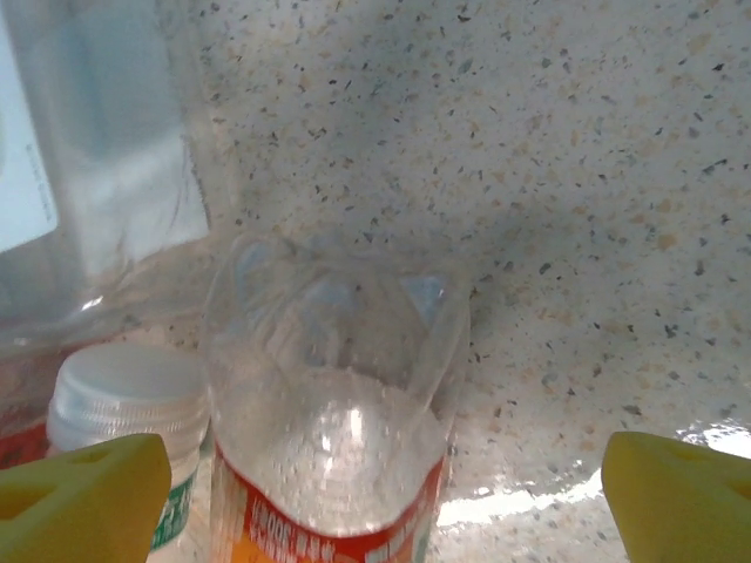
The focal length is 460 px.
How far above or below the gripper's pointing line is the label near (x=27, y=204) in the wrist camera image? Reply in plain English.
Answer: In the gripper's frame, the label near (x=27, y=204) sits relative to its pointing line, up or down, at 4.3 centimetres up.
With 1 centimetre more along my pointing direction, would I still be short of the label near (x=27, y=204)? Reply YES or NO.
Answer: YES
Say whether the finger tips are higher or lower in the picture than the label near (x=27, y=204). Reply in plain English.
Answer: In the picture, the finger tips appear lower than the label near (x=27, y=204).
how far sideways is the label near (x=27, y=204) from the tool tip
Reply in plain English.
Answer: The left/right gap between the gripper fingers and the label near (x=27, y=204) measures 8.1 centimetres left.
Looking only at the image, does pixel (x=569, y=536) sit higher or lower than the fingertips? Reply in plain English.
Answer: In the image, pixel (x=569, y=536) appears lower than the fingertips.
